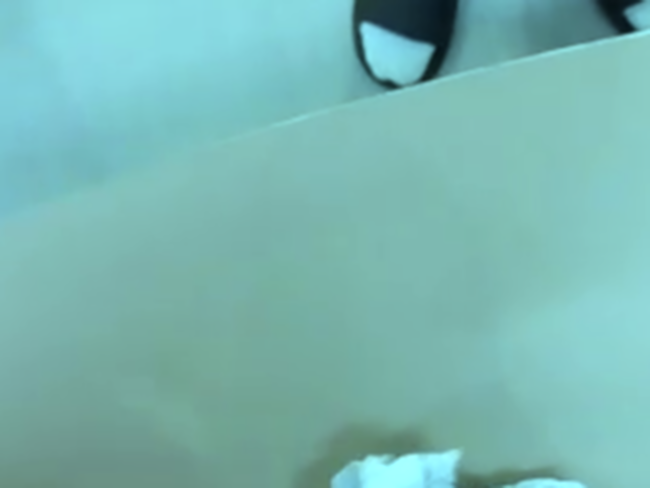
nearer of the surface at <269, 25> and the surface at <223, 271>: surface at <223, 271>
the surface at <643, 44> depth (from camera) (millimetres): 154
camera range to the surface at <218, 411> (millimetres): 156
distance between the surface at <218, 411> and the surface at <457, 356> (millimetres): 45
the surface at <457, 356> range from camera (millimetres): 156
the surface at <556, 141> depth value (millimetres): 155
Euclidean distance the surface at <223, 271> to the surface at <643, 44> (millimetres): 87
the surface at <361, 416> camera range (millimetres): 157
